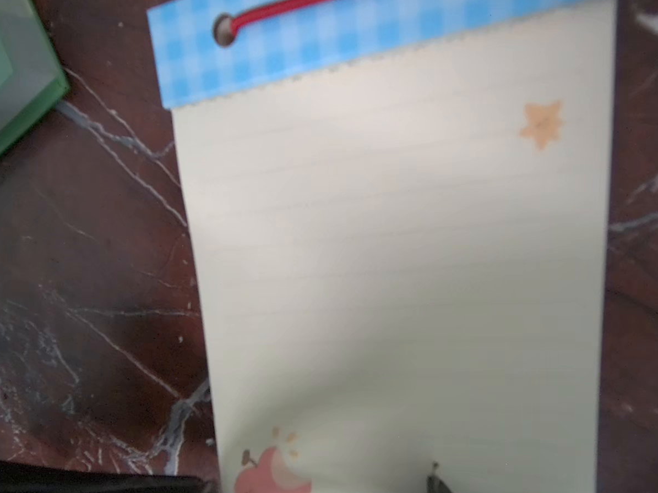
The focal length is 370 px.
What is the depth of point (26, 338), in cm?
14.9
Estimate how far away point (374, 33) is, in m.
0.073
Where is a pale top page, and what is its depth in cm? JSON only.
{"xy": [396, 191], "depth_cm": 8.5}
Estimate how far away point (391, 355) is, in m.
0.094
